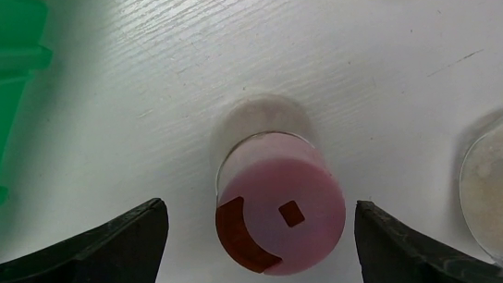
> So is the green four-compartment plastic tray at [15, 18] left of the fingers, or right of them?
Left, no doubt.
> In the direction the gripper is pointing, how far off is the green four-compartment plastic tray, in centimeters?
It's 7.2 cm.
